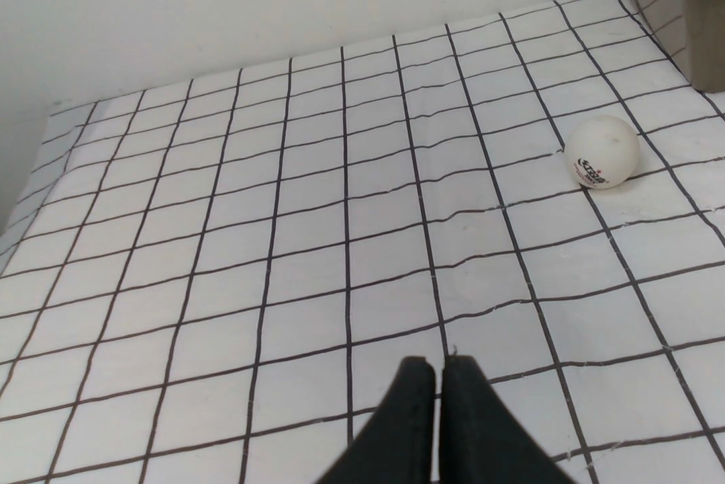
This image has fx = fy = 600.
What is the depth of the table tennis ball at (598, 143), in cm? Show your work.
Actual size ≈ 3.8 cm
Opposite edges: (589, 120), (615, 185)
Size in pixels = √((615 − 589)² + (185 − 120)²) = 70 px
Distance from the camera = focal length × actual size ÷ size in pixels = 600 × 3.8 ÷ 70 = 32.6 cm
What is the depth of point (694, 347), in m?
0.26
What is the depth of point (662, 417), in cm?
23.9
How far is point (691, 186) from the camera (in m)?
0.33
